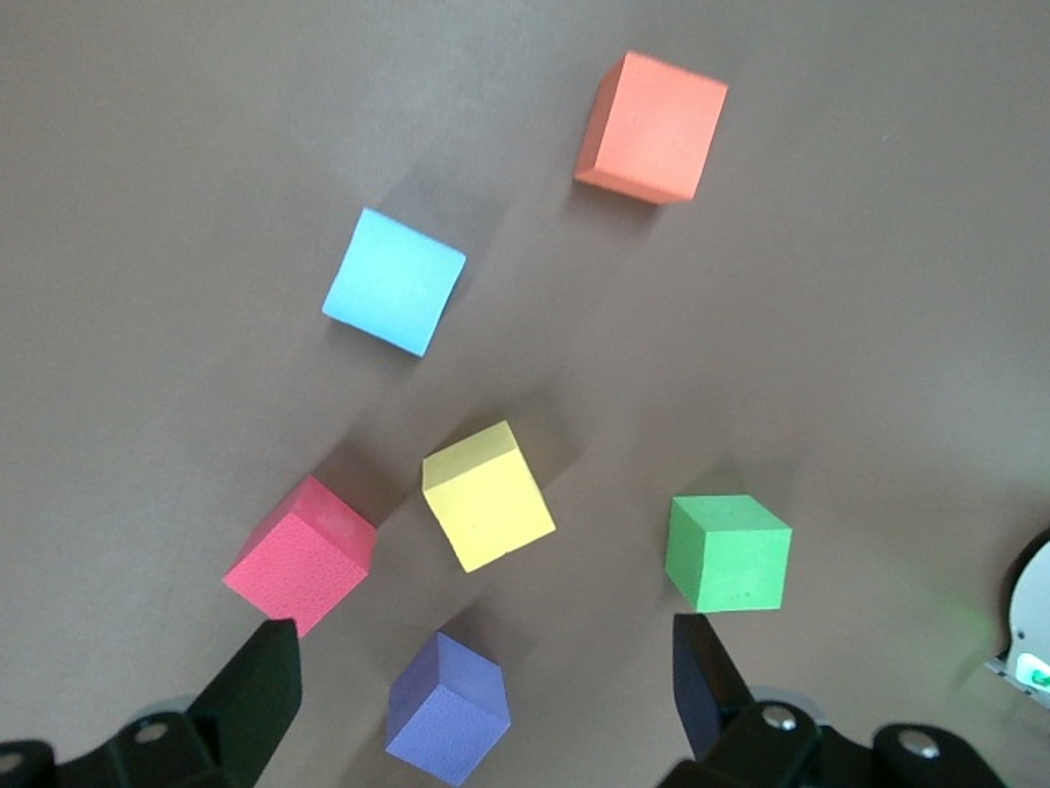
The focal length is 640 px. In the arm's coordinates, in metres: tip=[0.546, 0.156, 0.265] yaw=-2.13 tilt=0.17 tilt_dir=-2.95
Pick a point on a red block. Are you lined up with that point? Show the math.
Red block: at (304, 558)
Spot straight below the gripper: (459, 389)
Error right in the image: about -0.095 m
Error up in the image: about -0.083 m
Image right, in the arm's axes = (cos(yaw), sin(yaw)) = (cos(-2.13), sin(-2.13)) = (-0.531, -0.848)
Image up, in the arm's axes = (-sin(yaw), cos(yaw)) = (0.848, -0.531)
Move = error right * image right + error up * image up = -0.095 * (-0.531, -0.848) + (-0.083) * (0.848, -0.531) = (-0.020, 0.125) m
New position = tip + move = (0.546, 0.156) + (-0.020, 0.125) = (0.526, 0.281) m
Distance to move = sqrt((-0.020)^2 + 0.125^2) = 0.127 m
Lined up (within 0.02 m)? 0.127 >= 0.02, so no
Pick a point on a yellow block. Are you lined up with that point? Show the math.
Yellow block: at (483, 493)
Spot straight below the gripper: (459, 389)
Error right in the image: about 0.011 m
Error up in the image: about -0.050 m
Image right, in the arm's axes = (cos(yaw), sin(yaw)) = (cos(-2.13), sin(-2.13)) = (-0.531, -0.848)
Image up, in the arm's axes = (-sin(yaw), cos(yaw)) = (0.848, -0.531)
Move = error right * image right + error up * image up = 0.011 * (-0.531, -0.848) + (-0.050) * (0.848, -0.531) = (-0.048, 0.017) m
New position = tip + move = (0.546, 0.156) + (-0.048, 0.017) = (0.498, 0.173) m
Distance to move = sqrt((-0.048)^2 + 0.017^2) = 0.051 m
Lined up (within 0.02 m)? 0.051 >= 0.02, so no
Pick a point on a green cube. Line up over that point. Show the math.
Green cube: at (727, 542)
Spot straight below the gripper: (459, 389)
Error right in the image: about 0.170 m
Error up in the image: about -0.096 m
Image right, in the arm's axes = (cos(yaw), sin(yaw)) = (cos(-2.13), sin(-2.13)) = (-0.531, -0.848)
Image up, in the arm's axes = (-sin(yaw), cos(yaw)) = (0.848, -0.531)
Move = error right * image right + error up * image up = 0.170 * (-0.531, -0.848) + (-0.096) * (0.848, -0.531) = (-0.172, -0.093) m
New position = tip + move = (0.546, 0.156) + (-0.172, -0.093) = (0.374, 0.063) m
Distance to move = sqrt((-0.172)^2 + (-0.093)^2) = 0.196 m
Lined up before the move (within 0.02 m)? 0.196 >= 0.02, so no
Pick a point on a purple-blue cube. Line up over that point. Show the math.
Purple-blue cube: at (450, 714)
Spot straight below the gripper: (459, 389)
Error right in the image: about -0.016 m
Error up in the image: about -0.203 m
Image right, in the arm's axes = (cos(yaw), sin(yaw)) = (cos(-2.13), sin(-2.13)) = (-0.531, -0.848)
Image up, in the arm's axes = (-sin(yaw), cos(yaw)) = (0.848, -0.531)
Move = error right * image right + error up * image up = -0.016 * (-0.531, -0.848) + (-0.203) * (0.848, -0.531) = (-0.164, 0.121) m
New position = tip + move = (0.546, 0.156) + (-0.164, 0.121) = (0.382, 0.277) m
Distance to move = sqrt((-0.164)^2 + 0.121^2) = 0.204 m
Lined up before the move (within 0.02 m)? 0.204 >= 0.02, so no
